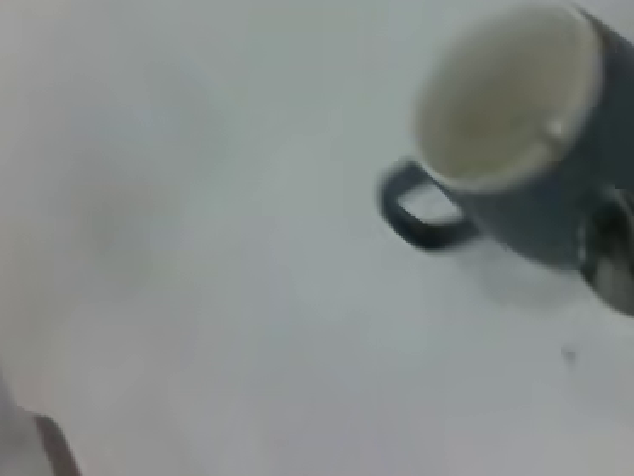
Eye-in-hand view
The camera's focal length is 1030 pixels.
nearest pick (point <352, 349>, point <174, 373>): point <352, 349>
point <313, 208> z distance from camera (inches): 21.1
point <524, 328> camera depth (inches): 16.7
